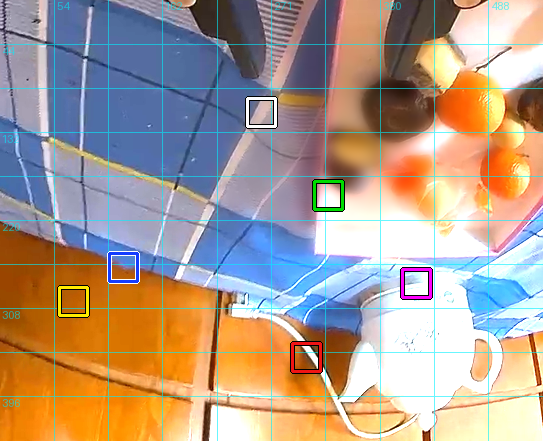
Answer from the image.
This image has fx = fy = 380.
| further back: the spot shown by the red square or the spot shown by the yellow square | The spot shown by the red square. |
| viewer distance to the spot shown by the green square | 30.4 centimeters. |
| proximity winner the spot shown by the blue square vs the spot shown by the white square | The spot shown by the white square. |
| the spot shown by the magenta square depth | 43.5 centimeters. |
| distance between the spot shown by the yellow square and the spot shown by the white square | 40.9 centimeters. |
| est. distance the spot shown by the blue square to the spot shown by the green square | 35.5 centimeters. |
